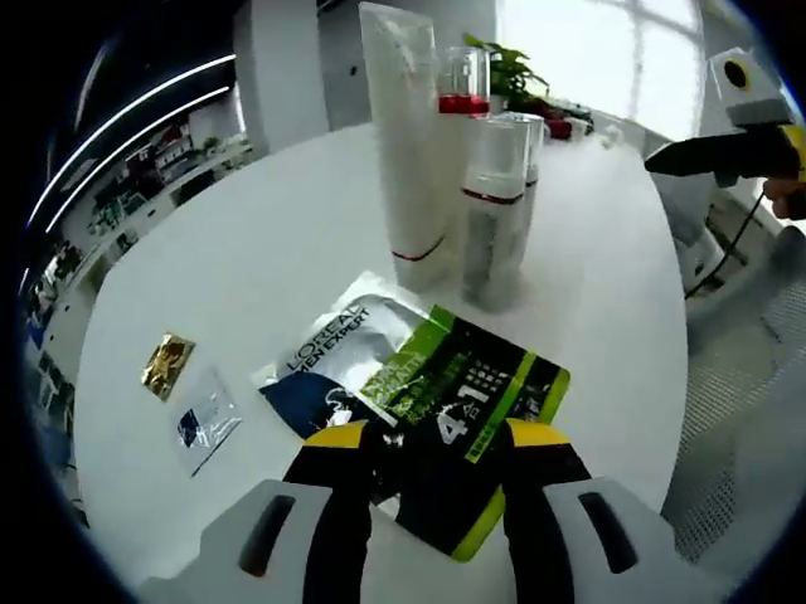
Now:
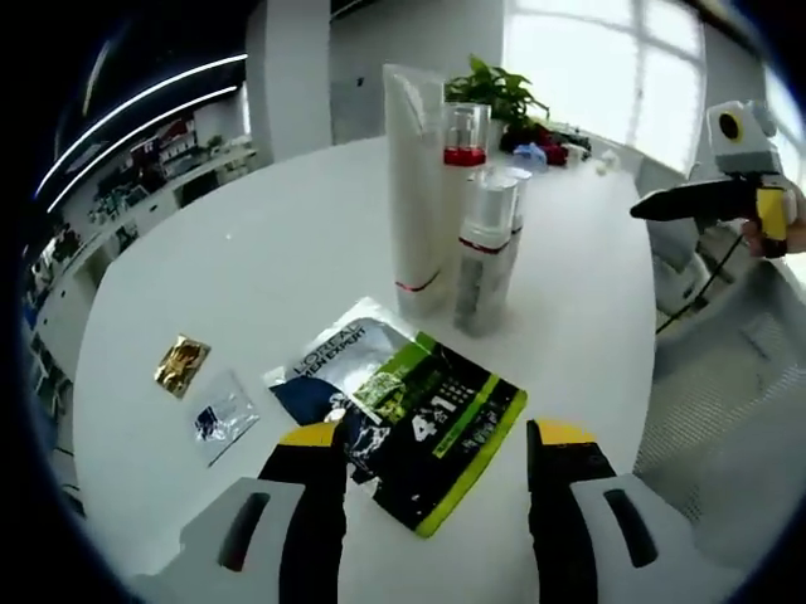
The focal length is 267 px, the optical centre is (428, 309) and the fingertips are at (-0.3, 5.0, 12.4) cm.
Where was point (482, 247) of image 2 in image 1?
[494, 197]
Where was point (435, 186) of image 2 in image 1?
[430, 132]
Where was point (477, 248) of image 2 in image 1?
[488, 199]
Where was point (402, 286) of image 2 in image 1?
[400, 256]
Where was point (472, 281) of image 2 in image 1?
[484, 240]
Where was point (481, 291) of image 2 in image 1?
[495, 253]
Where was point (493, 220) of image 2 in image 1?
[504, 164]
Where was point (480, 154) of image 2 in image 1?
[481, 101]
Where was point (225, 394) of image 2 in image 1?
[207, 395]
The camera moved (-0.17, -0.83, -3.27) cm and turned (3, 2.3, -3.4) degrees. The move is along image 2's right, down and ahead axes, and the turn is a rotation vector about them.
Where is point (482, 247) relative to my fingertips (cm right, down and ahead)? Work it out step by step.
Match in image 1: (494, 197)
Lens distortion: too large to triangulate
Estimated depth ≈ 15.5 cm
Right of the camera ≈ 3.2 cm
Down from the camera ≈ -3.8 cm
Offset = (right, down, depth) - fingertips = (3.2, -3.8, 15.5) - (-0.3, 5.0, 12.4) = (3.5, -8.8, 3.1) cm
If I closed now, would that point be between the fingertips? no
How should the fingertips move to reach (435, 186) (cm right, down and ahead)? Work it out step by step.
Match in image 1: (430, 132)
Lens distortion: too large to triangulate
Estimated depth ≈ 15.9 cm
Right of the camera ≈ 0.4 cm
Down from the camera ≈ -7.9 cm
Offset = (right, down, depth) - fingertips = (0.4, -7.9, 15.9) - (-0.3, 5.0, 12.4) = (0.7, -12.9, 3.5) cm
If I closed now, would that point be between the fingertips? no
